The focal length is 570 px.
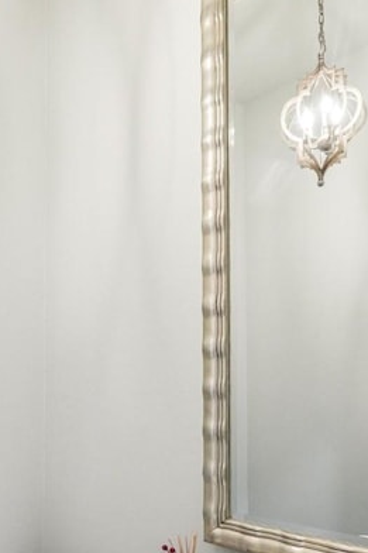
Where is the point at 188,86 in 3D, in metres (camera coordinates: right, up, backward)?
(0.00, 0.49, -1.72)

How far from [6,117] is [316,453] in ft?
5.05

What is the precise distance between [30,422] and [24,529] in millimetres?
388

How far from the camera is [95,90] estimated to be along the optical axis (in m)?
2.03

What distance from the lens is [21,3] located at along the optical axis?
2.21 metres

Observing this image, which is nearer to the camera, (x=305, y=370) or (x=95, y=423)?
(x=305, y=370)

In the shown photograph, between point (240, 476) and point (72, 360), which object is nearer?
point (240, 476)

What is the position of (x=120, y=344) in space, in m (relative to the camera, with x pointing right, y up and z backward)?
(-0.20, -0.22, -1.77)

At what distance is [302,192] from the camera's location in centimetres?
145

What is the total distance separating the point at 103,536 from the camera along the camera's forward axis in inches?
66.1

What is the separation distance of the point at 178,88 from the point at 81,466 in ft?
3.91

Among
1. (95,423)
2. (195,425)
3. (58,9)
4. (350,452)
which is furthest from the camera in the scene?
(58,9)

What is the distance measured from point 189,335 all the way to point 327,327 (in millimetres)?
389

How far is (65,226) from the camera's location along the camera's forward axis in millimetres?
2056

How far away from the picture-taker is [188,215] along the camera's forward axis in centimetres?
166

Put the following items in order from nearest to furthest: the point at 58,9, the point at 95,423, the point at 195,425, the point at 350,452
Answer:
the point at 350,452
the point at 195,425
the point at 95,423
the point at 58,9

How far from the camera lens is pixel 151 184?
177cm

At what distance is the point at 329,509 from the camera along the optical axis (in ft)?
4.08

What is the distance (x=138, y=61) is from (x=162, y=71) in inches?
5.1

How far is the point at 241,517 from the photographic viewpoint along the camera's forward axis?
1.37 m

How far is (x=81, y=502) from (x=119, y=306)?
67cm

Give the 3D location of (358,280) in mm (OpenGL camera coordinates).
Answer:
(370, -24, -1330)

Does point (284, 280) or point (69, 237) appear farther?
point (69, 237)
